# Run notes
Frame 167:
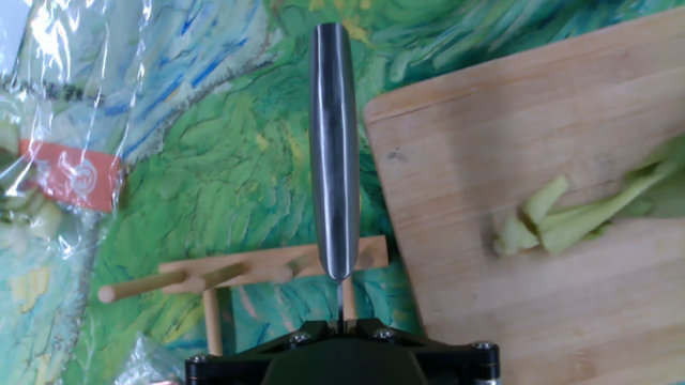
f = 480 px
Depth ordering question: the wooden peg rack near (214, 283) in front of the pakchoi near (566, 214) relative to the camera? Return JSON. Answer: {"result": true}
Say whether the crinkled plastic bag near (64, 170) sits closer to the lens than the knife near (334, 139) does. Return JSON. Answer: {"result": false}
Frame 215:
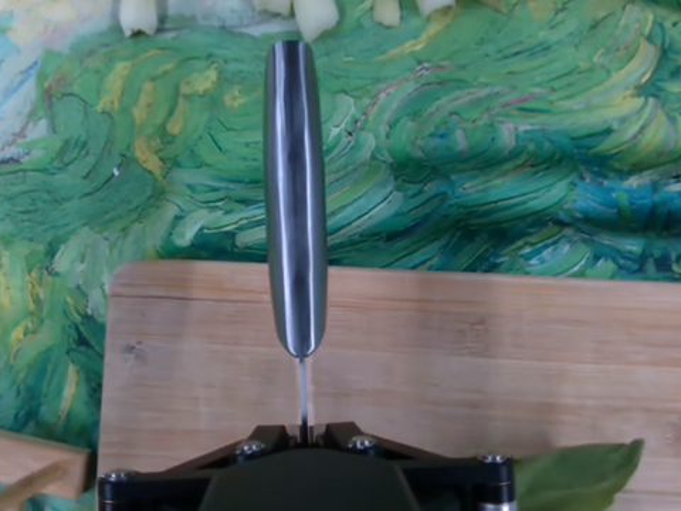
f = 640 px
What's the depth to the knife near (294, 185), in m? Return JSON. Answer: {"result_m": 0.162}
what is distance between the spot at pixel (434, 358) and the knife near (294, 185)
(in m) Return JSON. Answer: {"result_m": 0.166}
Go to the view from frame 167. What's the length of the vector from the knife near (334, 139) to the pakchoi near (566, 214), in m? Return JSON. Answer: {"result_m": 0.215}
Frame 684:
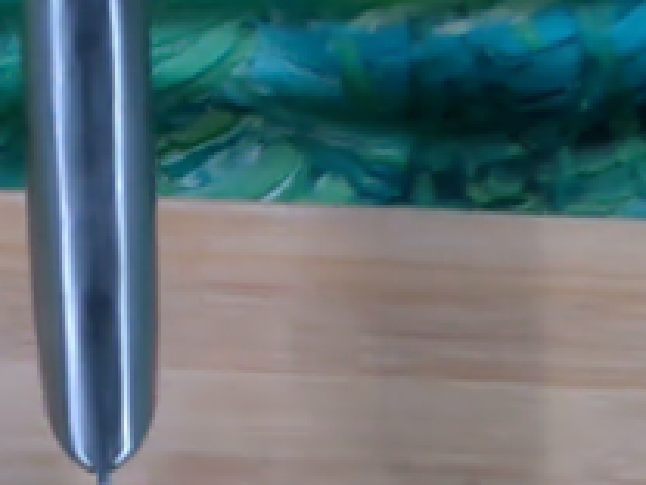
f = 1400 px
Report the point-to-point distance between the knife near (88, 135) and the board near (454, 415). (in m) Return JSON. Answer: {"result_m": 0.173}
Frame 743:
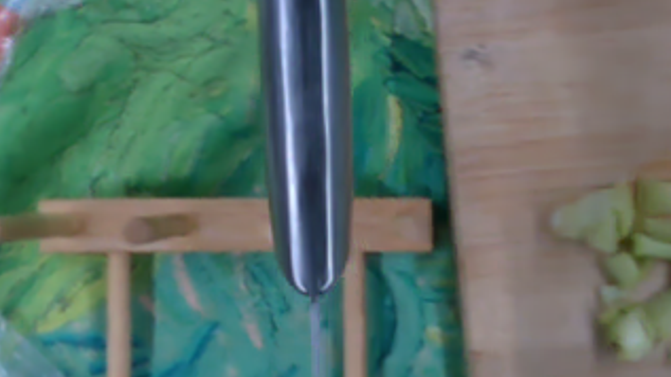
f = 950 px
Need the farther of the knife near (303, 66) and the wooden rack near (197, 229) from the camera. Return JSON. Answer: {"result": "wooden rack"}
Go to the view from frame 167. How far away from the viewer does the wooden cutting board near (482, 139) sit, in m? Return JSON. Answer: {"result_m": 0.326}
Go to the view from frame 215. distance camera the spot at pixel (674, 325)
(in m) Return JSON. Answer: {"result_m": 0.306}
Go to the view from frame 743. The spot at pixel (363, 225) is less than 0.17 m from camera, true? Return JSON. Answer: {"result": false}
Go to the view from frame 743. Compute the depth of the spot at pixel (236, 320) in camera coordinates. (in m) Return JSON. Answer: {"result_m": 0.396}
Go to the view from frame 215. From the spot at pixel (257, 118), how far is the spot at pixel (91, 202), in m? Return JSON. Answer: {"result_m": 0.094}
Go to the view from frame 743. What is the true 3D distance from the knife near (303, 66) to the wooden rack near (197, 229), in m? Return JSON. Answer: {"result_m": 0.223}
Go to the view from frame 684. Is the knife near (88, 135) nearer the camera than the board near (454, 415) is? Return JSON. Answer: {"result": true}
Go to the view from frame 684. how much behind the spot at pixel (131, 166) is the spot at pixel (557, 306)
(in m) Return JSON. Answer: {"result_m": 0.159}
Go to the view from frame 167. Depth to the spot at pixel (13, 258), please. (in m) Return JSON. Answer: {"result_m": 0.355}
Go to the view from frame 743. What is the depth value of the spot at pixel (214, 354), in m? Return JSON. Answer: {"result_m": 0.397}
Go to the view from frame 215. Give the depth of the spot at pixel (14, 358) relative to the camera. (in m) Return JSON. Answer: {"result_m": 0.314}
